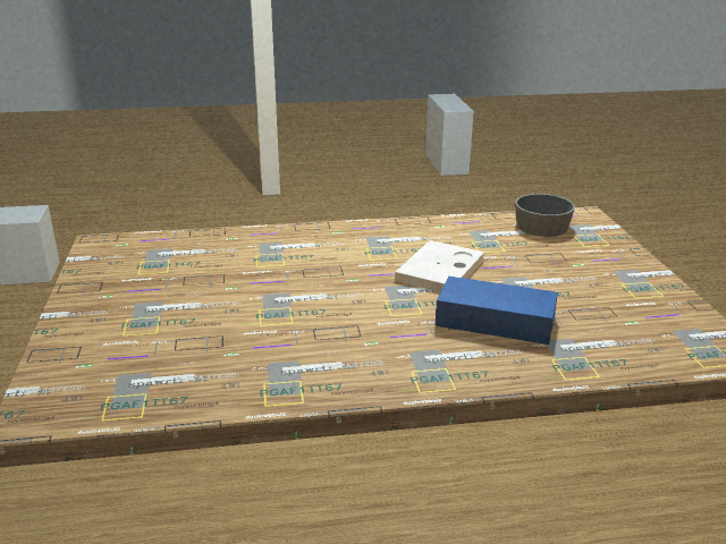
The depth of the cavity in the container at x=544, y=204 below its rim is 36 mm.
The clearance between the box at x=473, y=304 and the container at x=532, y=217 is 257 mm.
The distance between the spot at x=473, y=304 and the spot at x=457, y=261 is 175 mm.
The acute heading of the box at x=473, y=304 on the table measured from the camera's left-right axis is 18 degrees.
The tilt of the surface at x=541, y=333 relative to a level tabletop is 90 degrees.
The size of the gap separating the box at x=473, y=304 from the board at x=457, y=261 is 17 mm.
